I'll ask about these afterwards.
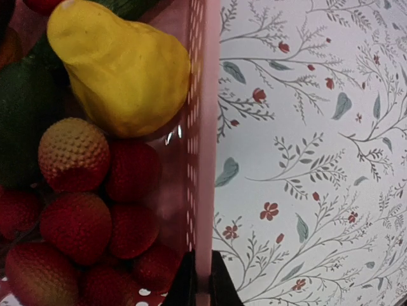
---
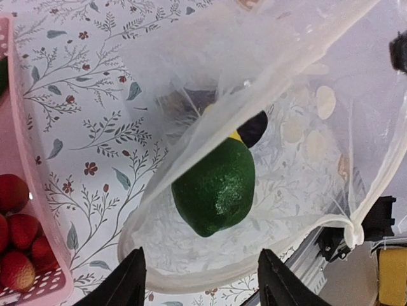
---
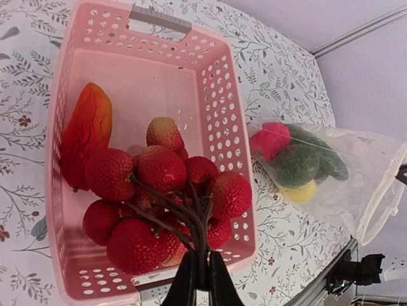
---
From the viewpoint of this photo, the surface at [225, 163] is 27.4 centimeters away.
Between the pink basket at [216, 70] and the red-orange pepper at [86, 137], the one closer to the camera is the red-orange pepper.
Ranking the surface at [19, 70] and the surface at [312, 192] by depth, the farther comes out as the surface at [312, 192].
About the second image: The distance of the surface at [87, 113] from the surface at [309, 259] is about 46.0 centimeters.
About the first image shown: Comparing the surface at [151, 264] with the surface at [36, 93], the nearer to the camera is the surface at [36, 93].
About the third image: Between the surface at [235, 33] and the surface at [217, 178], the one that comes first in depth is the surface at [217, 178].
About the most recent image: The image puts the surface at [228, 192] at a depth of 14.6 centimeters.
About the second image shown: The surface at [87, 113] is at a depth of 24.4 centimeters.
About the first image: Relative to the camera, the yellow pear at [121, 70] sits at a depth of 8.4 centimeters.
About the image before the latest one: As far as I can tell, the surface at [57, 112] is 22.5 centimeters from the camera.
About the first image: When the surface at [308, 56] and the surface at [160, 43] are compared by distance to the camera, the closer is the surface at [160, 43].
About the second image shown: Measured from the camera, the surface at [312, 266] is 35.8 centimeters away.
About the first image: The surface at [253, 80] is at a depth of 16.2 centimeters.
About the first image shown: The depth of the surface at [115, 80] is 8.5 centimeters.
